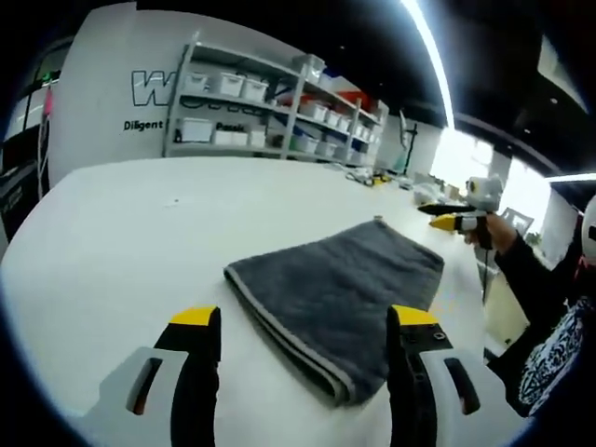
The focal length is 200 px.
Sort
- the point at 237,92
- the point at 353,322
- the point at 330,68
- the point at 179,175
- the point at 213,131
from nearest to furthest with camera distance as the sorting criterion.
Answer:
the point at 353,322
the point at 179,175
the point at 237,92
the point at 213,131
the point at 330,68

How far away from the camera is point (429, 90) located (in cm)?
275.8

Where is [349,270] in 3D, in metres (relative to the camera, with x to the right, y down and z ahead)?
(0.061, 0.060, 0.241)

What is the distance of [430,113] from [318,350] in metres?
5.961

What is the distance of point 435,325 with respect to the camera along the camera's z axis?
7.4 cm

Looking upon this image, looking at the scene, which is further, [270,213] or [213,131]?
[213,131]

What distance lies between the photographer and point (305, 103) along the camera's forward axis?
2.704 metres

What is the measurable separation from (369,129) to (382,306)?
449.6cm

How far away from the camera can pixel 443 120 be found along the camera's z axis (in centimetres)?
379.3

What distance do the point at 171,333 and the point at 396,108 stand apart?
234.69 inches

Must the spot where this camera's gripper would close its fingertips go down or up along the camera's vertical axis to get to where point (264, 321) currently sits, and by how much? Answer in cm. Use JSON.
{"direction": "down", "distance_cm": 3.4}

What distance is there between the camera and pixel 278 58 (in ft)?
7.381

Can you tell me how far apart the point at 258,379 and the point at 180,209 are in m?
0.335

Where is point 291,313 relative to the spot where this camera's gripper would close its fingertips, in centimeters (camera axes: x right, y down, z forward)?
(-0.6, 2.9, 3.8)

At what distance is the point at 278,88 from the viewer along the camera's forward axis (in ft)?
8.215

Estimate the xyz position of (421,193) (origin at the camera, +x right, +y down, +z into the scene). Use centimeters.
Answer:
(67.0, -16.7, 95.3)

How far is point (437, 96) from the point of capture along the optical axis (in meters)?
2.826

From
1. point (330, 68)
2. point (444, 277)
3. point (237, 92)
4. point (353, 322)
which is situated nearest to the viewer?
point (353, 322)

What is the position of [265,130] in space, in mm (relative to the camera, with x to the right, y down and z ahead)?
(-523, -1346, 2635)

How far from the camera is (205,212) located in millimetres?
347

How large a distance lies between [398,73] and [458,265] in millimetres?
3971

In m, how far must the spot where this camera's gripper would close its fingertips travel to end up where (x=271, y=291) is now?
0.067

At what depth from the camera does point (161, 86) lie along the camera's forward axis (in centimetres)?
143.0

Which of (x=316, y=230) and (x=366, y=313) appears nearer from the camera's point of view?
(x=366, y=313)

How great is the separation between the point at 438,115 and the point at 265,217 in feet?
18.926

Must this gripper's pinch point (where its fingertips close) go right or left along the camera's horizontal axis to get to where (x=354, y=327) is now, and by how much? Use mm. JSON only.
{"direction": "right", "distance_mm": 51}

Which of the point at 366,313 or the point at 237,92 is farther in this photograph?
the point at 237,92
